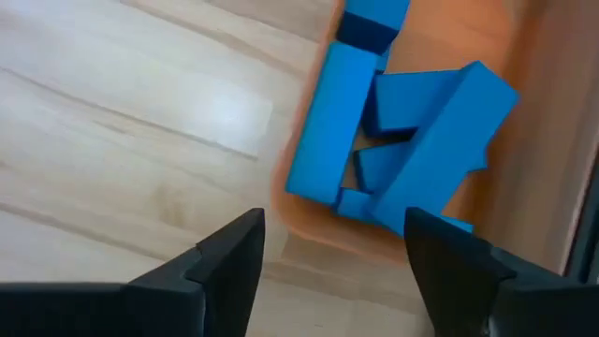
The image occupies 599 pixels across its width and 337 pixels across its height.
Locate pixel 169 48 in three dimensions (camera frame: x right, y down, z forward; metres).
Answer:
(-0.079, -0.072, 0.179)

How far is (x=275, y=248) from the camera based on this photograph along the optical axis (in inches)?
7.03

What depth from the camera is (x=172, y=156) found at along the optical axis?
17.6 cm

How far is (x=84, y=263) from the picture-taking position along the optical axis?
0.168 meters

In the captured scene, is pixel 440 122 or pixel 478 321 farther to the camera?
pixel 440 122

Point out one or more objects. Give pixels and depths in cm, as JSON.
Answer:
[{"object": "orange tray", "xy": [487, 38], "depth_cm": 19.7}]

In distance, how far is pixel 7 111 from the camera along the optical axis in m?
0.168

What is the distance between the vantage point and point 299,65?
0.185 m

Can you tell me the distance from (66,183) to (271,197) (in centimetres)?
11.6

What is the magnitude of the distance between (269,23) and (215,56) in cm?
3.8

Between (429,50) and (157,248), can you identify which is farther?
(429,50)

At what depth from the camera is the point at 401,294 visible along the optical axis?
0.603 feet

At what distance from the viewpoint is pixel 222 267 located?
6.7 centimetres

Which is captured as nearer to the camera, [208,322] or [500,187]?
[208,322]

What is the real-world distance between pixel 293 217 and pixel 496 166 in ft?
0.429

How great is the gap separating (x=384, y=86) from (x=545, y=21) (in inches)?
4.75

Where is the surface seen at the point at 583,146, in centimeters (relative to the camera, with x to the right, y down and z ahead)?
(13.2, -1.1, 14.1)

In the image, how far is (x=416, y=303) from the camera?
0.605 feet
